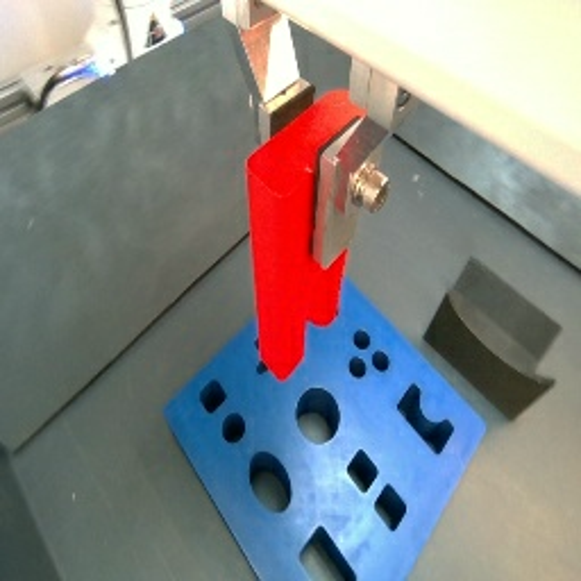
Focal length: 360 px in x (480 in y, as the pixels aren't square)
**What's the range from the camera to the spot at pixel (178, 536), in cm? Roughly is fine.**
The spot at pixel (178, 536) sits about 34 cm away.

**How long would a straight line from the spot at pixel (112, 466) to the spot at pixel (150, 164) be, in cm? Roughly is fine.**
I get 26 cm.

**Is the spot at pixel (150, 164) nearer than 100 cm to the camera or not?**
yes

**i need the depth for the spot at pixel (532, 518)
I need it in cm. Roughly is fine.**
That's 36 cm.

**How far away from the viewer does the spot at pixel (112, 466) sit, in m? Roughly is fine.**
That's 0.37 m.

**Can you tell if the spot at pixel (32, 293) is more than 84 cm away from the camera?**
no

